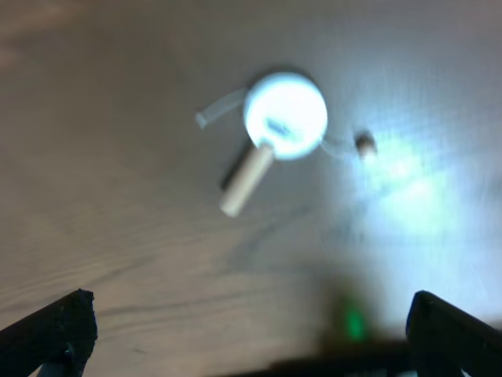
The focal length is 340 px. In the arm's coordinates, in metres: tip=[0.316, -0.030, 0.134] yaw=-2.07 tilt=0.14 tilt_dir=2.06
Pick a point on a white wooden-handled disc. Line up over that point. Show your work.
White wooden-handled disc: at (283, 105)
Where the gripper would land: (262, 125)
Error right in the picture ≈ 0.013 m
Error up in the picture ≈ 0.013 m
Picture right, in the arm's axes = (cos(yaw), sin(yaw)) = (cos(-2.07), sin(-2.07)) = (-0.479, -0.878)
Picture up, in the arm's axes = (-sin(yaw), cos(yaw)) = (0.878, -0.479)
Move = error right × picture right + error up × picture up = 0.013 × (-0.479, -0.878) + 0.013 × (0.878, -0.479) = (0.005, -0.018) m
Target = tip + move = (0.316, -0.030) + (0.005, -0.018) = (0.321, -0.048) m
Length of the move = √(0.005² + (-0.018)²) = 0.019 m
Already lined up (within 0.02 m)? 0.019 < 0.02, so yes
